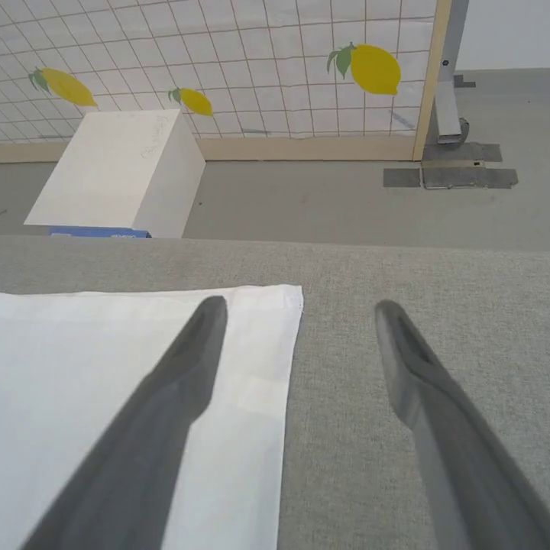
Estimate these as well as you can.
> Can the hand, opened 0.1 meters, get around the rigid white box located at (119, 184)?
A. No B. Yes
A
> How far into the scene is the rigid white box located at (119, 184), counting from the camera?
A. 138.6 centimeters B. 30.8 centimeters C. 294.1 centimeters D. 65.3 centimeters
D
